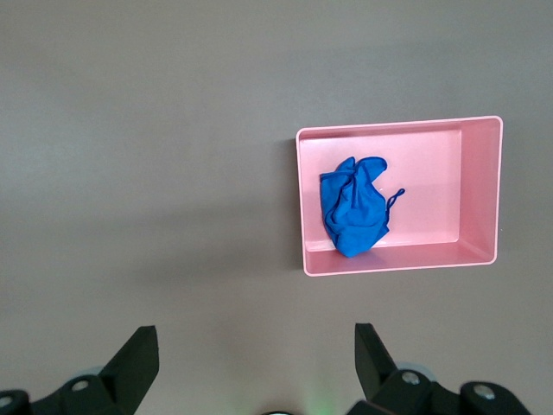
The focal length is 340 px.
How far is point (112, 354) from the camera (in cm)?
68.8
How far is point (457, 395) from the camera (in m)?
0.103
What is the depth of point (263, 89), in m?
0.592
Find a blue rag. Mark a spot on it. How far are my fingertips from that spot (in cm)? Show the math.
Where the fingertips would meet: at (256, 330), depth ≈ 16.4 cm
Blue rag: at (356, 211), depth ≈ 60.0 cm
Ahead = object depth - fingertip depth = 60.0 - 16.4 = 43.6 cm
Right of the fingertips ≈ 15.0 cm
Down from the fingertips ≈ -5.5 cm
Total distance = √(ahead² + right² + down²) = √(43.6² + 15.0² + (-5.5)²) = 46.4 cm
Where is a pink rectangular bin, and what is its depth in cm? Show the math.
Pixel: (444, 160)
Edges: (300, 202), (499, 189)
Span in pixels = √((499 - 300)² + (202 - 189)²) = 199 px
True span ≈ 32.7 cm
Depth = focal length · true span / span in pixels = 340 · 32.7 / 199 = 55.9 cm
